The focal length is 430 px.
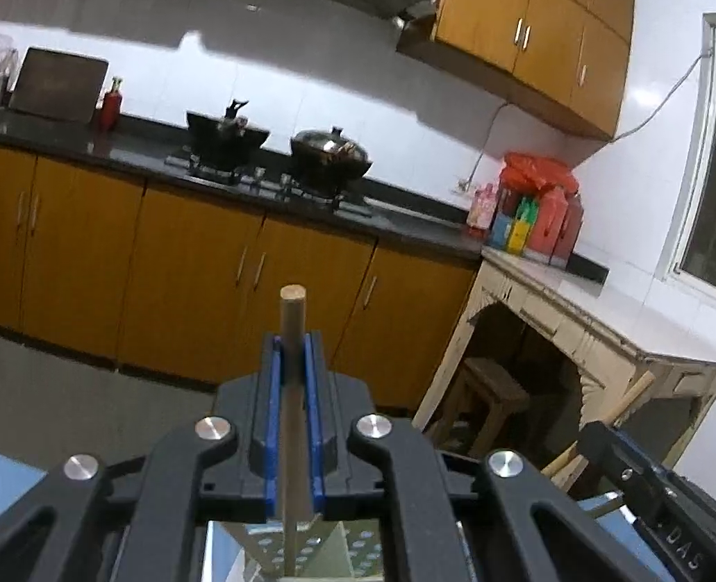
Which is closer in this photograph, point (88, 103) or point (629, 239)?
point (88, 103)

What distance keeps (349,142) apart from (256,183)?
14.78 inches

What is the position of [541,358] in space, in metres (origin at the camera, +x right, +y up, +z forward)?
(0.740, -0.283, 1.591)

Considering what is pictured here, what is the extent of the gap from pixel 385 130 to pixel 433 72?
1.220 ft

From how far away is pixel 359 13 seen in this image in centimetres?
157.6

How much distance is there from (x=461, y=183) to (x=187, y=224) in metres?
1.349

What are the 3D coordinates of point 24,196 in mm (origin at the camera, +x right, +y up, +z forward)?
(-1024, 270, 998)

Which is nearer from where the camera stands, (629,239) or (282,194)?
(282,194)

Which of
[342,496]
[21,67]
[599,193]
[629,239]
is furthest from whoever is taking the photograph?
[599,193]

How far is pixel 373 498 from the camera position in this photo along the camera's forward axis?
73 mm

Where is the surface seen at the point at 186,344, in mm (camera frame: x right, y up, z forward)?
(-574, -193, 1357)

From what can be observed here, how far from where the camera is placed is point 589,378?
36.55 inches

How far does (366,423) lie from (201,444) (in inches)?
1.28

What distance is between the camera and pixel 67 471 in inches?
2.29

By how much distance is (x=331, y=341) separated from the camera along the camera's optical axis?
4.901 feet

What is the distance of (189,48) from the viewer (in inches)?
56.74

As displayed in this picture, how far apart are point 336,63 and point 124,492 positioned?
1.867 m

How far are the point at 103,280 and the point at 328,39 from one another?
4.353 ft

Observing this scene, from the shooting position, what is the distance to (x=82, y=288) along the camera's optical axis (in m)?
1.176

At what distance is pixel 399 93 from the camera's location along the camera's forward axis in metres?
1.762

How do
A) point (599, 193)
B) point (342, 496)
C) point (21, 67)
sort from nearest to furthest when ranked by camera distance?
point (342, 496)
point (21, 67)
point (599, 193)

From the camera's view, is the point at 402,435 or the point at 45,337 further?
the point at 45,337

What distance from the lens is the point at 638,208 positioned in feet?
5.331
